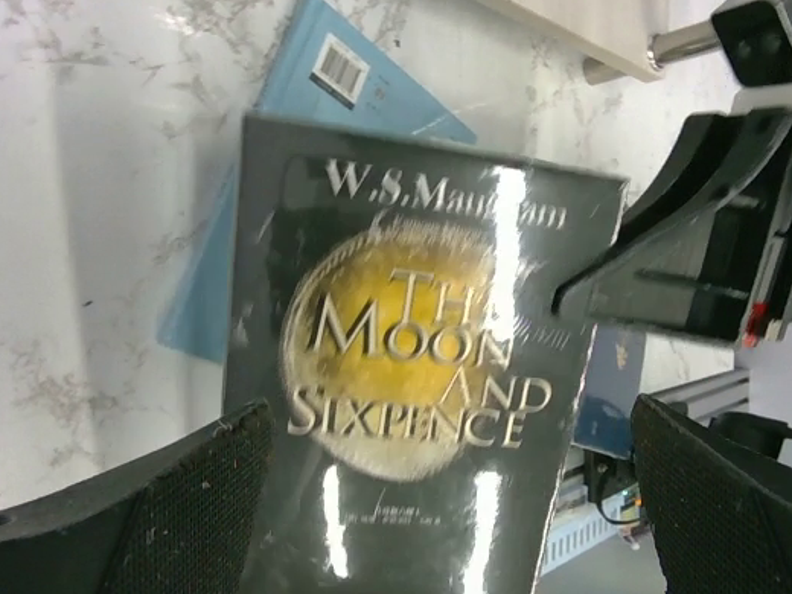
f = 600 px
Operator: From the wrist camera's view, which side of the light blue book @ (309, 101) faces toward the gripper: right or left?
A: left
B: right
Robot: B
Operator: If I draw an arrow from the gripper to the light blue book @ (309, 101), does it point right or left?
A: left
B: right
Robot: A
